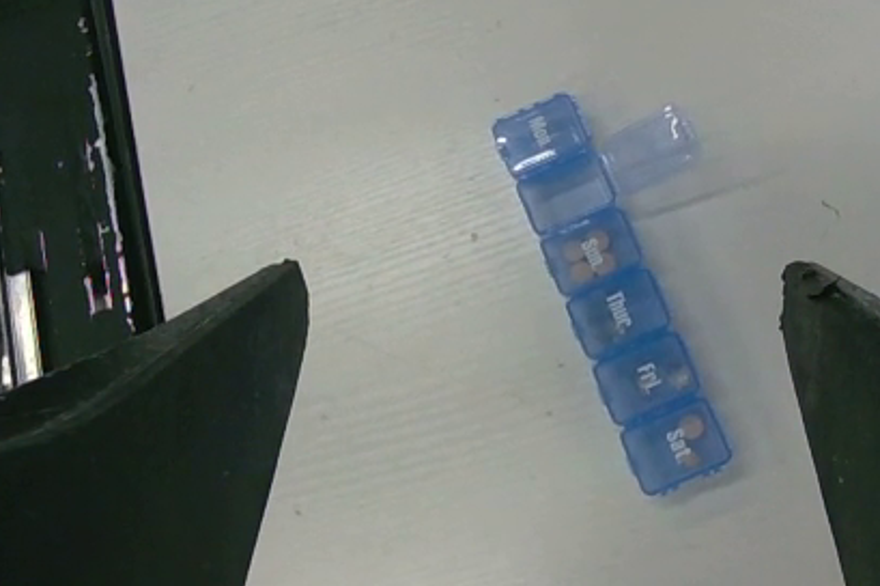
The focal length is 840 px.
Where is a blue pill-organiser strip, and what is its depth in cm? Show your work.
Pixel: (674, 440)
Edges: (529, 106), (690, 480)
Size in the image = √((690 − 529)² + (480 − 106)²) = 407 px
Physical size ≈ 16.8 cm
Depth = focal length × physical size / size in the image = 840 × 16.8 / 407 = 34.7 cm
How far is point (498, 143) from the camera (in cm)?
36.9
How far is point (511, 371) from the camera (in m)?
0.365
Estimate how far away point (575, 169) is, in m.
0.364
